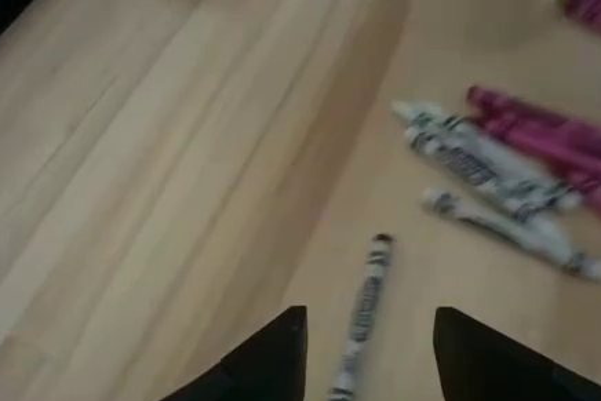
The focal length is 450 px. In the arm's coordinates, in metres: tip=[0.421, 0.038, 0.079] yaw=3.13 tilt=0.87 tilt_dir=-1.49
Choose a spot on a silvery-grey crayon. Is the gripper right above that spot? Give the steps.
Silvery-grey crayon: at (341, 397)
Where the gripper would land: (382, 397)
Offset right in the image ≈ -0.016 m
Offset up in the image ≈ 0.000 m
Image right, in the arm's axes = (cos(yaw), sin(yaw)) = (cos(3.13), sin(3.13)) = (-1.000, 0.012)
Image up, in the arm's axes = (-sin(yaw), cos(yaw)) = (-0.012, -1.000)
Move = offset right × image right + offset up × image up = -0.016 × (-1.000, 0.012) + 0.000 × (-0.012, -1.000) = (0.016, 0.000) m
New position = tip + move = (0.421, 0.038) + (0.016, 0.000) = (0.437, 0.038) m
Length of the move = √(0.016² + 0.000²) = 0.016 m
Lined up (within 0.02 m)? 0.016 < 0.02, so yes
